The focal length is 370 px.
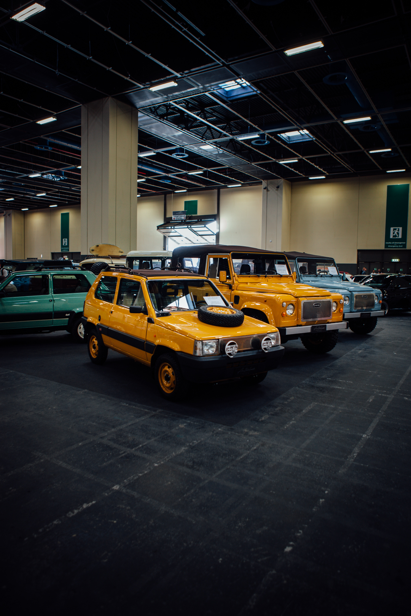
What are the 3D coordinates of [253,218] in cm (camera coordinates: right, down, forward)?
(350, -659, 2712)

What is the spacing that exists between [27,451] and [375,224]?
24.1 meters

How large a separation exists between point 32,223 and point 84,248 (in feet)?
99.6

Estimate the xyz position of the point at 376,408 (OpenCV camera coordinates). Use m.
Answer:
(2.16, 1.28, 4.68)

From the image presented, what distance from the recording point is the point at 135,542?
91.0 inches

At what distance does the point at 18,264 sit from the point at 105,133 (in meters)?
5.92

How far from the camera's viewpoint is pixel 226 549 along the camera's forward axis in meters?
2.26

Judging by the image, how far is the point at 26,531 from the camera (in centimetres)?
239

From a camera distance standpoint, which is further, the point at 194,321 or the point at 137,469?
the point at 194,321

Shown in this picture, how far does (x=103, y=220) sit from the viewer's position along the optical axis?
13.9 meters

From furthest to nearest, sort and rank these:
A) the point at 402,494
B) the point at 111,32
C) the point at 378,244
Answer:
the point at 378,244, the point at 111,32, the point at 402,494

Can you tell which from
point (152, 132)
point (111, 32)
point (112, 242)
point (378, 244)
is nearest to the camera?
point (111, 32)

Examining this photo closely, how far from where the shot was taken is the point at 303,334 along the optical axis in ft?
23.7

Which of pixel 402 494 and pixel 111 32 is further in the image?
pixel 111 32

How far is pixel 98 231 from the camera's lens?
556 inches

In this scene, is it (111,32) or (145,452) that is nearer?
(145,452)

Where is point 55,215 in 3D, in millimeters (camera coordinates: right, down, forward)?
(-15605, -9671, 38500)

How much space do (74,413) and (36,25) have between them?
35.9ft

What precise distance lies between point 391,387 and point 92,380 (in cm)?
454

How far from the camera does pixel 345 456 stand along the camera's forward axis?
3424mm

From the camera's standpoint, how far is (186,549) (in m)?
2.25

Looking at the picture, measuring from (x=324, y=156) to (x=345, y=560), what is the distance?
22.2 metres

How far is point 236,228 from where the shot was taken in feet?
91.4
